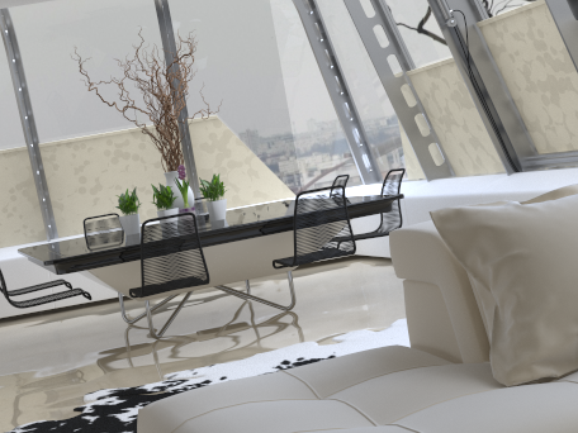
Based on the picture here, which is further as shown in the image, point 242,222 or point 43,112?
point 43,112

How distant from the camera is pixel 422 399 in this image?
2.88 meters

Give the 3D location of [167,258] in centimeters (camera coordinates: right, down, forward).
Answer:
(-82, 28, 772)

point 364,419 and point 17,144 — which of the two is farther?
point 17,144

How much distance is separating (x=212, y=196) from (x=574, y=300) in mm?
6043

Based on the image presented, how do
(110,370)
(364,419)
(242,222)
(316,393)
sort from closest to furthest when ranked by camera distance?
(364,419) → (316,393) → (110,370) → (242,222)

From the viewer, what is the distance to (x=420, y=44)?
31.8 ft

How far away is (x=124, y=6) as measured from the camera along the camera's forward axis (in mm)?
11239

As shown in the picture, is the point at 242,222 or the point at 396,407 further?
the point at 242,222

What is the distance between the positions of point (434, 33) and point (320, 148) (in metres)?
2.89

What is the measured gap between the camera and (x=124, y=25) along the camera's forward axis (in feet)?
37.2

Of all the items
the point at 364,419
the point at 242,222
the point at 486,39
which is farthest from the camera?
the point at 486,39

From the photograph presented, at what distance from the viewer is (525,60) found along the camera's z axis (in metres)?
8.11

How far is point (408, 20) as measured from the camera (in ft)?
31.7

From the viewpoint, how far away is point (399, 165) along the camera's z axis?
37.5 feet

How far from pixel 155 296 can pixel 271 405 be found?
5106 mm

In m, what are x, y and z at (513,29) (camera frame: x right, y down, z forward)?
(1.63, -1.35, 8.04)

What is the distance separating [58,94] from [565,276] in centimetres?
927

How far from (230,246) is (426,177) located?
2893 mm

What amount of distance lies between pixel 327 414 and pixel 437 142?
7485mm

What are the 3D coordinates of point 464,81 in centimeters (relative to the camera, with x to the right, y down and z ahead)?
(135, -104, 858)

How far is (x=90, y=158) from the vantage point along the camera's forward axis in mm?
11689

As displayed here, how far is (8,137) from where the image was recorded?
457 inches
